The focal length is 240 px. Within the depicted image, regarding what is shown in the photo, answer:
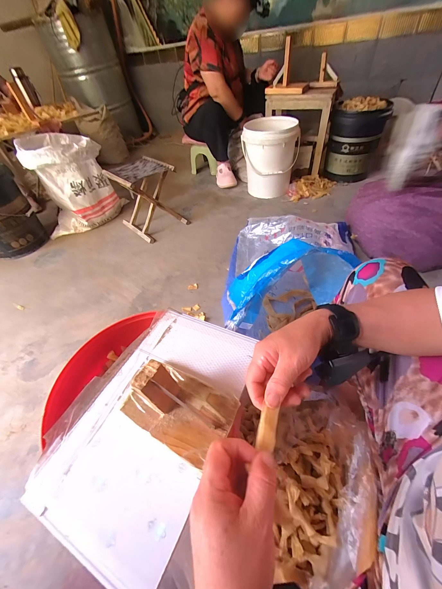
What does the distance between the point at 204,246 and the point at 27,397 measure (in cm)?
86.9

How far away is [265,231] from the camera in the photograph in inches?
42.65

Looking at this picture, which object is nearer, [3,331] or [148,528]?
[148,528]

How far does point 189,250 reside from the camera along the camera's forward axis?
46.23 inches

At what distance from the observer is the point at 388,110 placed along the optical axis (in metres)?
1.248

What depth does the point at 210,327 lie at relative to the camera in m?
0.429

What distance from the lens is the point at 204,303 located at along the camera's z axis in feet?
3.138

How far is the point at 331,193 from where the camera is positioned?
56.25 inches

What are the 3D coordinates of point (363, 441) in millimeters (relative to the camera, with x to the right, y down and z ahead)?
(246, 255, 424)

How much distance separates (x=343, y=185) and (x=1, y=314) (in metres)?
1.882

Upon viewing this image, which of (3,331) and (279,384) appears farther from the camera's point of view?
(3,331)

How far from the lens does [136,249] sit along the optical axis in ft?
4.038

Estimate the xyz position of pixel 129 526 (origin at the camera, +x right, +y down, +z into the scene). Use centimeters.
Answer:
(-9.8, 24.7, 26.0)

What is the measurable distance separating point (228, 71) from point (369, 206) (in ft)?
3.406

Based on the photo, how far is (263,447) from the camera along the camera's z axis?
0.235m

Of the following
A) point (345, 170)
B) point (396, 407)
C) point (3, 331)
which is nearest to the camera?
point (396, 407)

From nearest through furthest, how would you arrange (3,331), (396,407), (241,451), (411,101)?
(241,451) < (396,407) < (3,331) < (411,101)

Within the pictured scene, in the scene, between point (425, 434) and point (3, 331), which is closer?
point (425, 434)

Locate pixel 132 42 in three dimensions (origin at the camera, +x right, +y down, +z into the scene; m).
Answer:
(-0.731, -2.084, 2.022)

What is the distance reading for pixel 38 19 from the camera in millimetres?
1720

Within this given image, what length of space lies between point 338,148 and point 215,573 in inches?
68.09

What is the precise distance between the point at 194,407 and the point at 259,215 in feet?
3.952

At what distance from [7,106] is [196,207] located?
1213 millimetres
